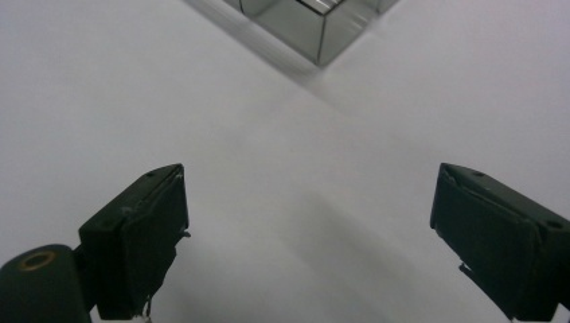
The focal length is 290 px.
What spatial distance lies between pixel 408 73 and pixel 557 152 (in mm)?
92

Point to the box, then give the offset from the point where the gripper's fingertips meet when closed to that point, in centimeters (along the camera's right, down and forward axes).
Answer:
(316, 27), offset (0.7, -7.2, 3.1)

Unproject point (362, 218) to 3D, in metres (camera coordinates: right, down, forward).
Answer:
(0.039, 0.029, 0.148)

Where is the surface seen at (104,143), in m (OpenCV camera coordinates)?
(-0.100, -0.010, 0.161)

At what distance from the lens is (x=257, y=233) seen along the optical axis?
145 millimetres

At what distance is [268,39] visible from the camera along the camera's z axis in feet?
0.617

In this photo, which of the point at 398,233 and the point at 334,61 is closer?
the point at 398,233

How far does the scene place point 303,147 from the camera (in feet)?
0.528

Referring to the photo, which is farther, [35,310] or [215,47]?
[215,47]

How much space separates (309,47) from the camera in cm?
16.2

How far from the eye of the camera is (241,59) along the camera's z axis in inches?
7.21

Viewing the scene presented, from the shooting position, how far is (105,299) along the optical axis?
6.4cm

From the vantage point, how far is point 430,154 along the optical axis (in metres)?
0.160

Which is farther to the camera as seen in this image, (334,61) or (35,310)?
(334,61)

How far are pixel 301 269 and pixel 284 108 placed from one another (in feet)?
0.290

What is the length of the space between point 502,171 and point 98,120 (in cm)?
22.7

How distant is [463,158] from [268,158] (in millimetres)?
107

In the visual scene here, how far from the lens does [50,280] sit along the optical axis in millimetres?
54
